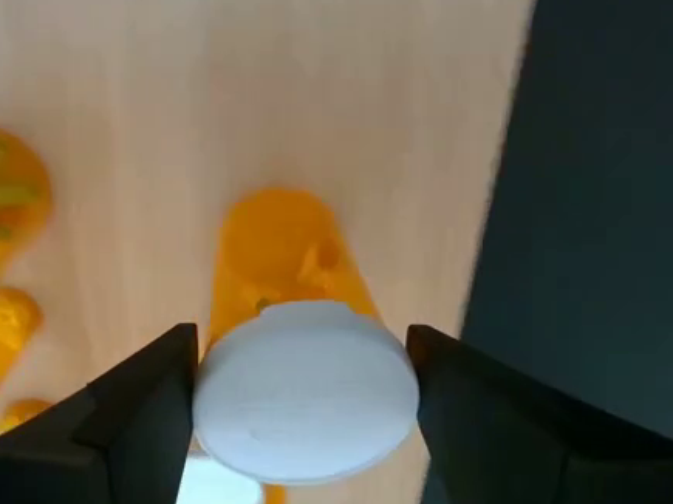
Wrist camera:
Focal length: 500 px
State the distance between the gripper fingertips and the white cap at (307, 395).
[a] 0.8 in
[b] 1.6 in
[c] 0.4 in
[a] 0.8 in
